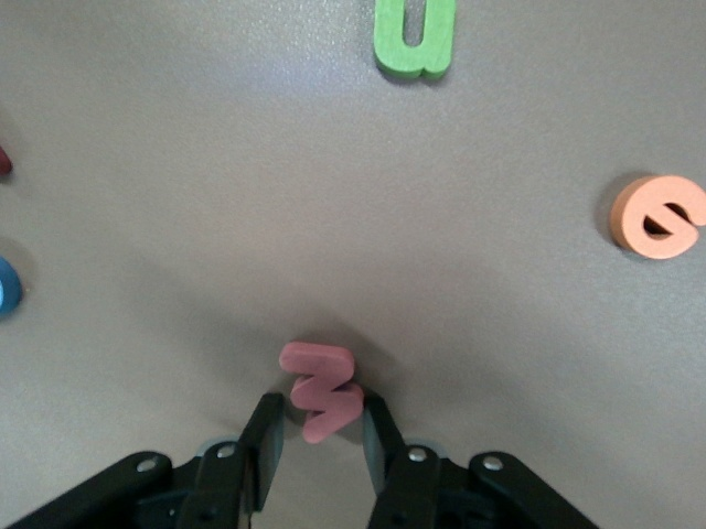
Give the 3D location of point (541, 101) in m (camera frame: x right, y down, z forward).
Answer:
(0.058, -0.051, 0.132)

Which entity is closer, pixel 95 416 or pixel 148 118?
pixel 148 118

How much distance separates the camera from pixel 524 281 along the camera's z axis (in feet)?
0.469

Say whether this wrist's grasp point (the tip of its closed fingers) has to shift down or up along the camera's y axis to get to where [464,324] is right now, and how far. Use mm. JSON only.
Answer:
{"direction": "up", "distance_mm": 40}

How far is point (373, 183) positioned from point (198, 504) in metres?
0.100

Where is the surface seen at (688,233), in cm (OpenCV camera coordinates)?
(10.3, -1.0, 13.0)

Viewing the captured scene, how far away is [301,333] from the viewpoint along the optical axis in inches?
5.90

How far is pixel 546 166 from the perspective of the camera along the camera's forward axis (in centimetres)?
13.6

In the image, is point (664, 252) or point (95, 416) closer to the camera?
point (664, 252)

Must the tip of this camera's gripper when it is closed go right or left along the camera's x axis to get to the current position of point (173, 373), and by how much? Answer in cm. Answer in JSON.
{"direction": "left", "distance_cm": 5.5}

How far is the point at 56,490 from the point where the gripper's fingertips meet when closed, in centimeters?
11.1

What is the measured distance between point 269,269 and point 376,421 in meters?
0.061

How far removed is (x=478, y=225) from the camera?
14.0 cm

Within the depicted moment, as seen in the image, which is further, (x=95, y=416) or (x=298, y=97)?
(x=95, y=416)

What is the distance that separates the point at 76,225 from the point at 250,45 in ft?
0.279

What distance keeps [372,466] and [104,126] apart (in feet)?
0.465

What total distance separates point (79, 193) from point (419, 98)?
0.386ft

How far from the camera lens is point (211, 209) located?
0.143 meters

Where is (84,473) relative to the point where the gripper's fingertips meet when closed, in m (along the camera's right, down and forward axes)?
(-0.095, 0.021, 0.001)

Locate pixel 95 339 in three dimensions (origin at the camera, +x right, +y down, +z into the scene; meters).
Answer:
(-0.095, 0.027, 0.154)

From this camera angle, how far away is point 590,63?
0.129 metres

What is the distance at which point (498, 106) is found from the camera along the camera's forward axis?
13.3 cm

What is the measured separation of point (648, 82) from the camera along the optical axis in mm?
130

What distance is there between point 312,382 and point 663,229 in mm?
123

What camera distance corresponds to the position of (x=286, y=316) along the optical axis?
149 mm
